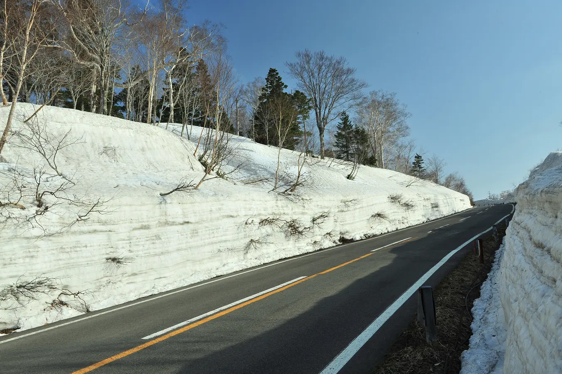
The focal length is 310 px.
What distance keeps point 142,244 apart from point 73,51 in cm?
1783

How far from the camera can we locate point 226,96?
17.1 m

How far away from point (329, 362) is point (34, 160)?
1215 centimetres

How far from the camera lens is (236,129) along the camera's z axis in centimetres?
4388

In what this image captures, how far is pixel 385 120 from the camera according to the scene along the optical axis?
4597 centimetres

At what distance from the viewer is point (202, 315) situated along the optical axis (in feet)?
18.7

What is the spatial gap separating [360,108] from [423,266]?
40.8 meters

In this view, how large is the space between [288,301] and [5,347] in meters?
4.67

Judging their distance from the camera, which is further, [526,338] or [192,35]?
[192,35]

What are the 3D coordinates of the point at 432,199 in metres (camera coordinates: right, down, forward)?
(14.58, 1.22, 30.19)

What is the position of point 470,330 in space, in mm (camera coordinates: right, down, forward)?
(2836, 2157, 4711)

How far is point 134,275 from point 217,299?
3053 millimetres

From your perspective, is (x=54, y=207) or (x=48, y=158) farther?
(x=48, y=158)

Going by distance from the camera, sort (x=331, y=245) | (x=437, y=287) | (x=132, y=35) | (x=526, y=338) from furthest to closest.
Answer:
(x=132, y=35) > (x=331, y=245) > (x=437, y=287) > (x=526, y=338)

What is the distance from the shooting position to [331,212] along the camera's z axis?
1692cm

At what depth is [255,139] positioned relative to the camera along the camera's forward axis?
41.3 metres

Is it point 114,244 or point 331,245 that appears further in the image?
point 331,245

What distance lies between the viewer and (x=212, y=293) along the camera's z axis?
7.44 m

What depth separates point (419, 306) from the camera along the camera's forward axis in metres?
4.54

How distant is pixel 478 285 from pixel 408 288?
150cm

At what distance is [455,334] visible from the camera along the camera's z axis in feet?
14.9

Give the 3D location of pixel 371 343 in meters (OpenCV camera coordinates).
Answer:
(1.25, 2.17, 4.36)

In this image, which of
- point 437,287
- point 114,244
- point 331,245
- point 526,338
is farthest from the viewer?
point 331,245
